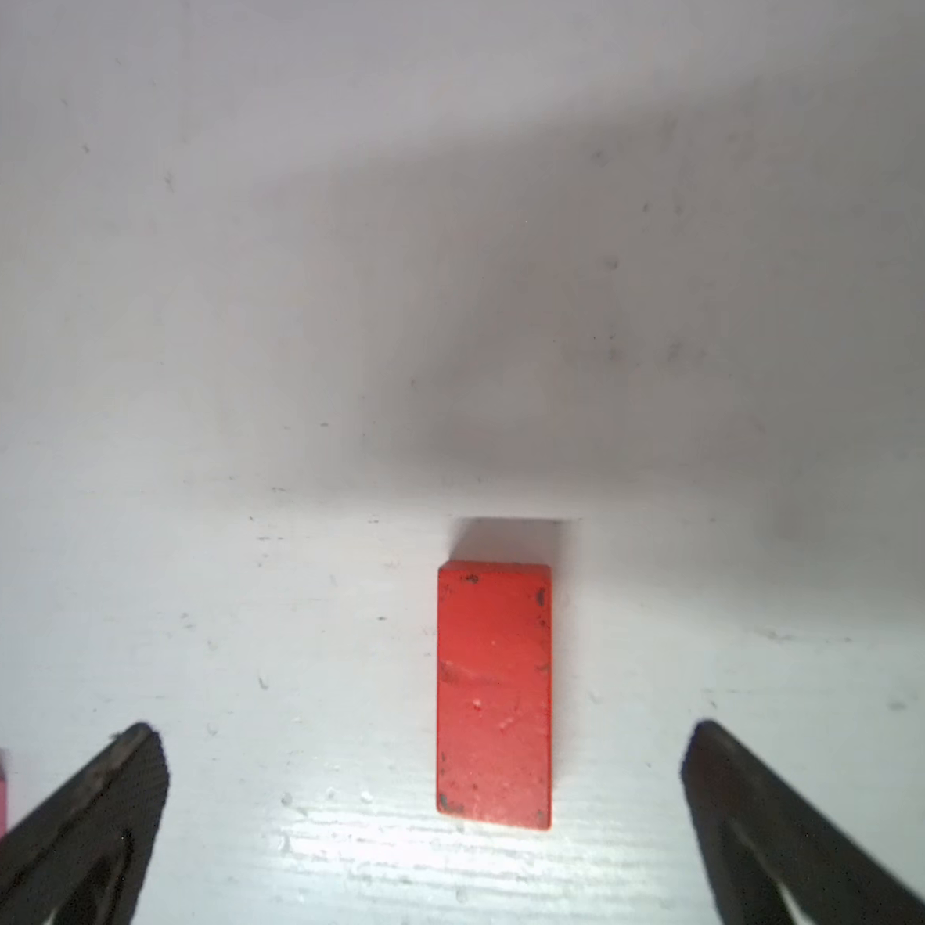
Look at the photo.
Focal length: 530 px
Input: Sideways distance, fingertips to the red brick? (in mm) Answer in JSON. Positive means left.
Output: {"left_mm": -17}
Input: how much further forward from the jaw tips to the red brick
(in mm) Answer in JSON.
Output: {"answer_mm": 33}
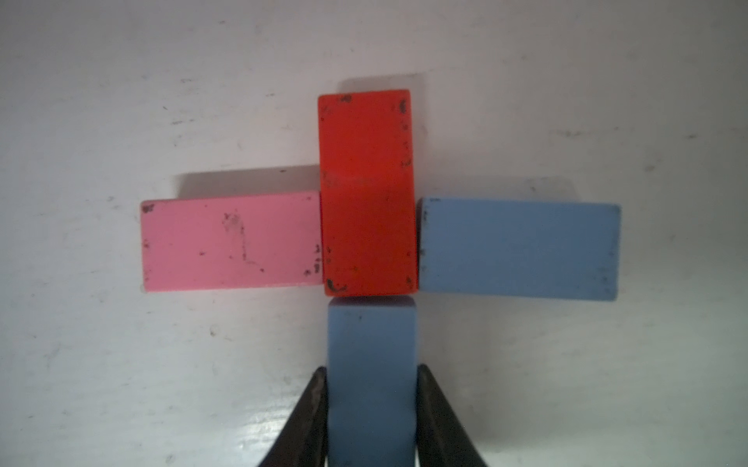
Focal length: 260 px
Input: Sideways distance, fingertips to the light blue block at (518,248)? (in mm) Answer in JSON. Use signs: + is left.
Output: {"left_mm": -44}
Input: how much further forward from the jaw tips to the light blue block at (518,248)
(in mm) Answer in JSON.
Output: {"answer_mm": 8}
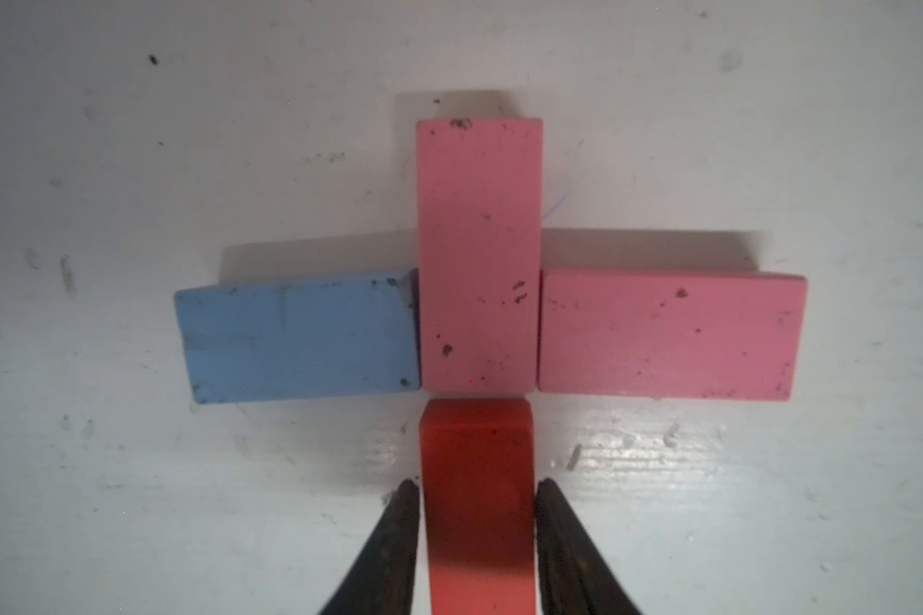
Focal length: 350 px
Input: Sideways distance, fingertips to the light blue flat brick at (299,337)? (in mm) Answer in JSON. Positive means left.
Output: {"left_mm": 44}
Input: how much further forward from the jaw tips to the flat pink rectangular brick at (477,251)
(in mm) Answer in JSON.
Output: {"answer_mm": 13}
